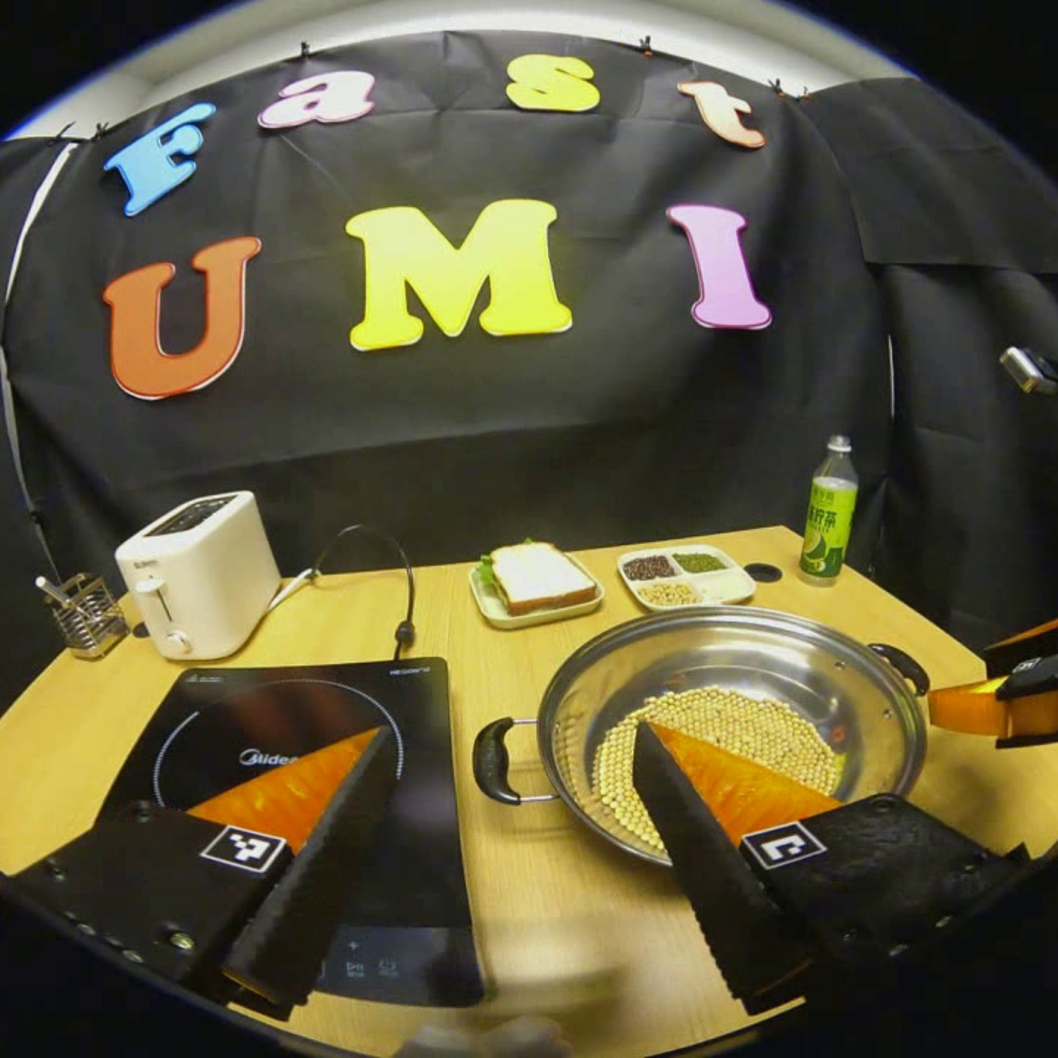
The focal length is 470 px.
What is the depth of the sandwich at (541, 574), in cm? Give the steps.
Actual span ≈ 10.4 cm
Edges: (491, 584), (579, 567)
Apparent span = √((579 − 491)² + (584 − 567)²) = 90 px
Distance = focal length × actual span / apparent span = 470 × 10.4 / 90 = 54.3 cm
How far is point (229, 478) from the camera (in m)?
0.616
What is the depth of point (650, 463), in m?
0.744
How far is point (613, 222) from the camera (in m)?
0.595
